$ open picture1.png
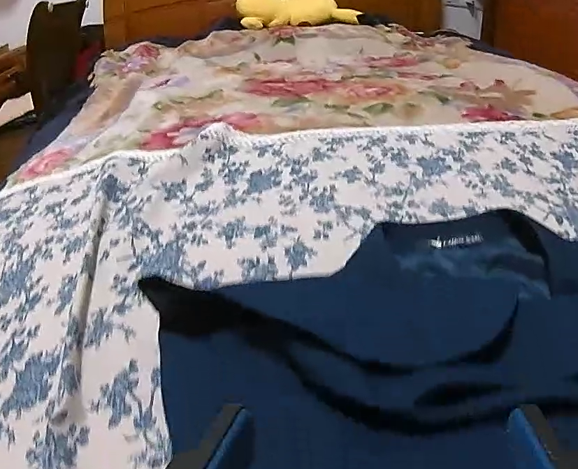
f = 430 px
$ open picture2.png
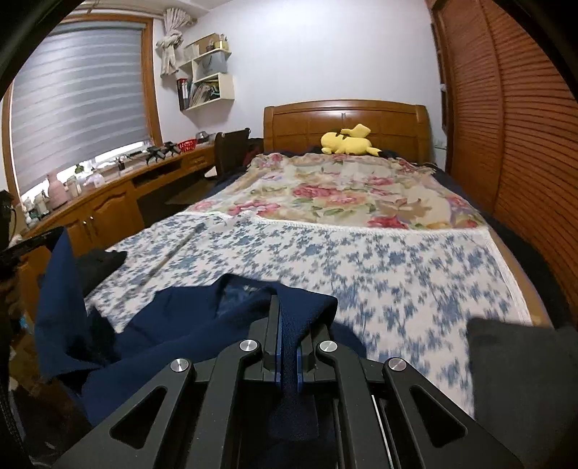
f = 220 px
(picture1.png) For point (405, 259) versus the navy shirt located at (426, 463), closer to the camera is the navy shirt located at (426, 463).
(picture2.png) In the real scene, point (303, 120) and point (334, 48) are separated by 76.7 centimeters, point to point.
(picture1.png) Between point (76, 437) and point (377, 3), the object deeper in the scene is point (377, 3).
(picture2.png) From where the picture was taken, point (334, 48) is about 140.6 centimeters away.
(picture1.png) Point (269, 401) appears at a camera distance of 23.1 centimeters.
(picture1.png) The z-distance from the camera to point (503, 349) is 21.5 centimeters.
